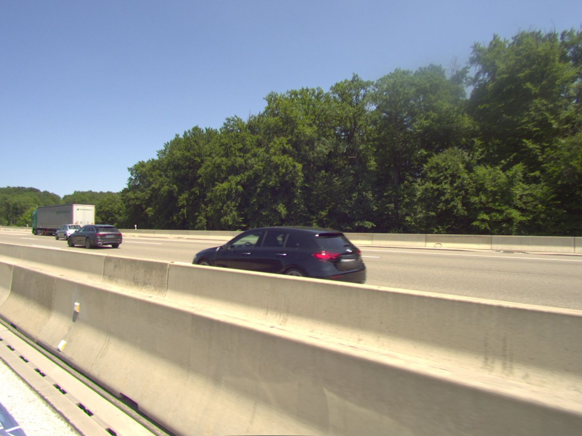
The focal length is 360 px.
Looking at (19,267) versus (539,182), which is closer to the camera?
(19,267)

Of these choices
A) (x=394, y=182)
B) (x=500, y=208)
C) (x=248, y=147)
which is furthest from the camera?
(x=248, y=147)

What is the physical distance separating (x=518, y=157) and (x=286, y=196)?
34989mm

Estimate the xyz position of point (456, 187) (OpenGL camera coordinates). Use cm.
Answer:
(1716, 308, -3877)

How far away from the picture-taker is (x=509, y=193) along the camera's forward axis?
35989 mm

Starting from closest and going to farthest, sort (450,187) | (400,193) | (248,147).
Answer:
(450,187)
(400,193)
(248,147)

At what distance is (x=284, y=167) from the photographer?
51226mm

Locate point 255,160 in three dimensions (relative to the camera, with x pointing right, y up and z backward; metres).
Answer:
(-5.42, 8.41, -54.12)

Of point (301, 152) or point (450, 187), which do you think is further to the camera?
point (301, 152)

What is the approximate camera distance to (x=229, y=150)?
60.4m

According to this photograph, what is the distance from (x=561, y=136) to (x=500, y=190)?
36.4 ft

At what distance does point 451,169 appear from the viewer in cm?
3955

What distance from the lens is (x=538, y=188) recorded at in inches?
1434

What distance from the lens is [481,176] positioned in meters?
36.5

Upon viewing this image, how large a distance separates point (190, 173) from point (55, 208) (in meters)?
30.6

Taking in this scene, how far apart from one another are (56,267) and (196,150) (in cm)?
6544

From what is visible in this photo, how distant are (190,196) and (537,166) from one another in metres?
57.3

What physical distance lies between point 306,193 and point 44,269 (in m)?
48.0

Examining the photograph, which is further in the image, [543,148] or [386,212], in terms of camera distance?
[386,212]

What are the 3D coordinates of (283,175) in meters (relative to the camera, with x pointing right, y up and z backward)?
(-1.19, 6.13, -53.47)

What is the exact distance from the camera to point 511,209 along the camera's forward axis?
35037 millimetres

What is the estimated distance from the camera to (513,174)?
35905 mm

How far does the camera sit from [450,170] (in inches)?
1557
